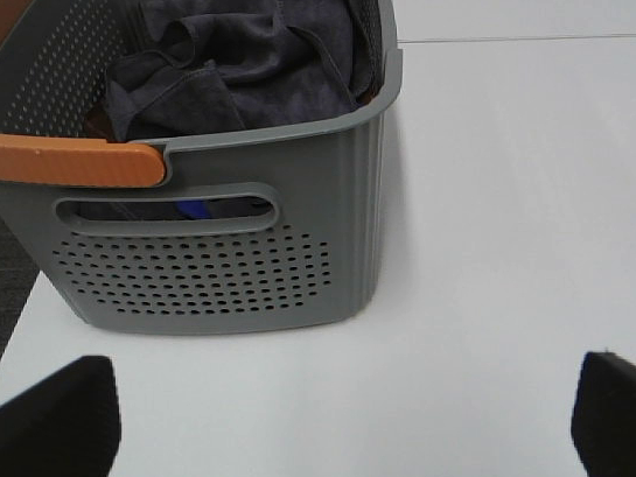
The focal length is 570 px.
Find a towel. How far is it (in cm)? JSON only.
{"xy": [239, 60], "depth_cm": 53.5}
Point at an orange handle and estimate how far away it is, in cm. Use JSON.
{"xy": [71, 163], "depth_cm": 27.9}
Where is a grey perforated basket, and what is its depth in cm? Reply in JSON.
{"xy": [223, 275], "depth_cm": 36.5}
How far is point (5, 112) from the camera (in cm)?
38.2
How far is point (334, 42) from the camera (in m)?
0.51
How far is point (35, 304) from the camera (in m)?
0.45
